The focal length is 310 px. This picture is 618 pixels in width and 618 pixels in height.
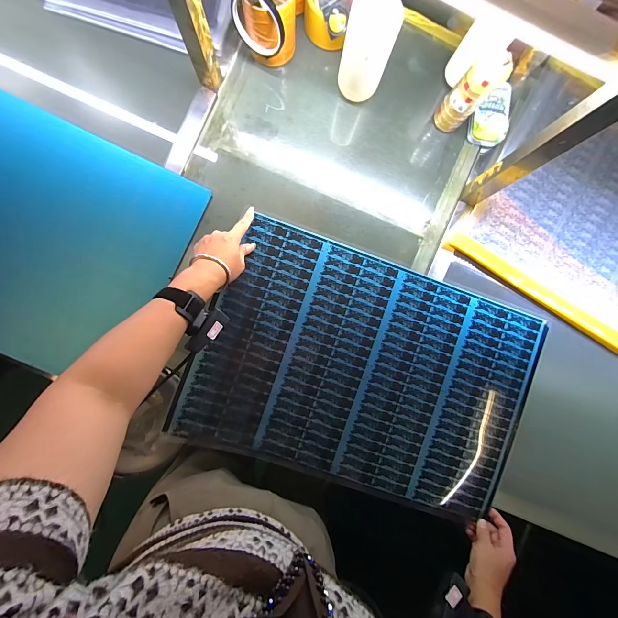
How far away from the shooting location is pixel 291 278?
55.0 cm

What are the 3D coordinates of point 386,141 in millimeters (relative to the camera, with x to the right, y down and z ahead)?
(142, -307, 565)

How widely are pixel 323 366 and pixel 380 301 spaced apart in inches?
6.23

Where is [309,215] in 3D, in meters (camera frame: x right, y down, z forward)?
(0.000, -0.168, 0.556)

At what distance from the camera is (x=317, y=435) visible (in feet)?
1.797

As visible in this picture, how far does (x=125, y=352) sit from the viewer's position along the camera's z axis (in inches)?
13.06

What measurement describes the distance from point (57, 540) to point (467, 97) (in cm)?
68.7

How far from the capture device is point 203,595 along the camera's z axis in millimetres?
201

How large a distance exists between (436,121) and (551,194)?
26.2cm

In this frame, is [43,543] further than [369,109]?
No

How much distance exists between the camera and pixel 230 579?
216mm

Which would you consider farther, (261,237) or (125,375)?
(261,237)

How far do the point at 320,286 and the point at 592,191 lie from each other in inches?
22.27

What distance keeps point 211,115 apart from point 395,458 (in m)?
0.698

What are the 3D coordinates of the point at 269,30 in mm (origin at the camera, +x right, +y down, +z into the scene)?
(-62, -439, 484)

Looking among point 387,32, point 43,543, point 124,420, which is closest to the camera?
point 43,543

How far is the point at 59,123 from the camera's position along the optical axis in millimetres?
514

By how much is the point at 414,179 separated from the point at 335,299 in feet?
0.882

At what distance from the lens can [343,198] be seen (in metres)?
0.561

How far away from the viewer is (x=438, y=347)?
1.869 ft

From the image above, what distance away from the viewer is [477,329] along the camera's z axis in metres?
0.579

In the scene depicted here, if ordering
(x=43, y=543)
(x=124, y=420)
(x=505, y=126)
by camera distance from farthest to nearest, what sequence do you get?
(x=505, y=126), (x=124, y=420), (x=43, y=543)
